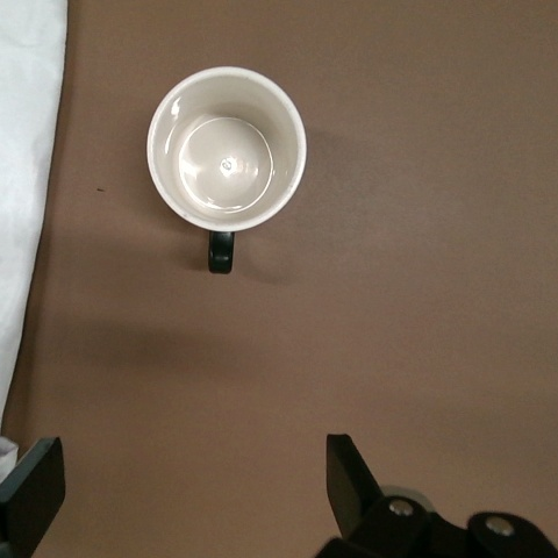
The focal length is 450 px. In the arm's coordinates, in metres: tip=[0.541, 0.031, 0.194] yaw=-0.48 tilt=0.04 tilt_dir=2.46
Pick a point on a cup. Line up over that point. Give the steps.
Cup: at (226, 138)
Going straight down, the gripper lands at: (217, 327)
Error right in the image ≈ 0.008 m
Error up in the image ≈ 0.147 m
Image right, in the arm's axes = (cos(yaw), sin(yaw)) = (cos(-0.48), sin(-0.48)) = (0.887, -0.462)
Image up, in the arm's axes = (-sin(yaw), cos(yaw)) = (0.462, 0.887)
Move = error right × image right + error up × image up = 0.008 × (0.887, -0.462) + 0.147 × (0.462, 0.887) = (0.075, 0.127) m
New position = tip + move = (0.541, 0.031) + (0.075, 0.127) = (0.616, 0.158) m
Length of the move = √(0.075² + 0.127²) = 0.147 m
Lined up before moving (within 0.02 m)? 0.147 ≥ 0.02, so no
